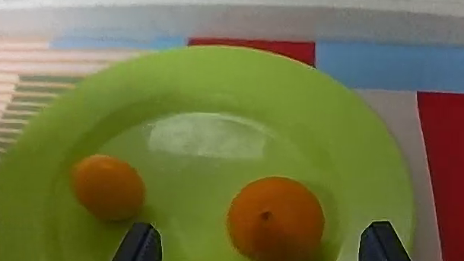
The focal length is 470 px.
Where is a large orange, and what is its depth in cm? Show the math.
Position in the image: (276, 220)
Edge pixels: (230, 238), (321, 208)
Size in the image = √((321 − 230)² + (238 − 208)²) = 96 px
Physical size ≈ 4.1 cm
Distance from the camera = focal length × physical size / size in the image = 470 × 4.1 / 96 = 20.1 cm
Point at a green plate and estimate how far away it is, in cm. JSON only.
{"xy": [204, 120], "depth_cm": 27.1}
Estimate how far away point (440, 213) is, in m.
0.23
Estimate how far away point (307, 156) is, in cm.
24.9
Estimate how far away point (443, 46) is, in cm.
30.1
